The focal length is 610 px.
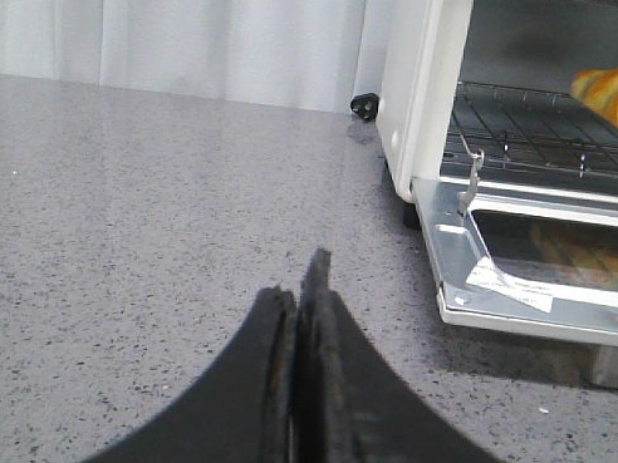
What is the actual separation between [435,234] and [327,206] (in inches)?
5.56

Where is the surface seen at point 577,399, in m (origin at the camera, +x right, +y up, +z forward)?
(0.119, -0.074, 0.280)

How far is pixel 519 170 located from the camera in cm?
46.1

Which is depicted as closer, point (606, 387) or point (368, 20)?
point (606, 387)

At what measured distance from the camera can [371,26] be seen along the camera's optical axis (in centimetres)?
73.2

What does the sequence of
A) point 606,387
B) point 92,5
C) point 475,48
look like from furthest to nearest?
point 92,5 → point 475,48 → point 606,387

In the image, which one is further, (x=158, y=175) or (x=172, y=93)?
(x=172, y=93)

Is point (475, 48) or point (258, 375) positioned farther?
point (475, 48)

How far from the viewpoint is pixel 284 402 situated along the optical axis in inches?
3.66

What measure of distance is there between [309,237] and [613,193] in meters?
0.212

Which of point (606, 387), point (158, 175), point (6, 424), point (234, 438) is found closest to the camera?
point (234, 438)

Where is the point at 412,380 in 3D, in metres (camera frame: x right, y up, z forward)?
(0.046, -0.066, 0.279)

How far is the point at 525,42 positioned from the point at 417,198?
322 millimetres

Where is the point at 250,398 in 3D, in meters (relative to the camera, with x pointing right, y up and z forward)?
(-0.007, -0.021, 0.079)

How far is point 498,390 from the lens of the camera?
0.279m

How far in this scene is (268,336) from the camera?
100 millimetres

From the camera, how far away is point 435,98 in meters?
0.387

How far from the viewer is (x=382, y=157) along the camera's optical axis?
61.4 centimetres

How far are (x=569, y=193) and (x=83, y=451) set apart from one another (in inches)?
13.31

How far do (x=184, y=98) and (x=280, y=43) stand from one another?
0.139 m

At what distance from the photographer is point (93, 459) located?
0.062 meters

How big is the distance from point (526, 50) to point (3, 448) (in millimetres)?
574

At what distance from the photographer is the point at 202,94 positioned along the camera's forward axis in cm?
77.3
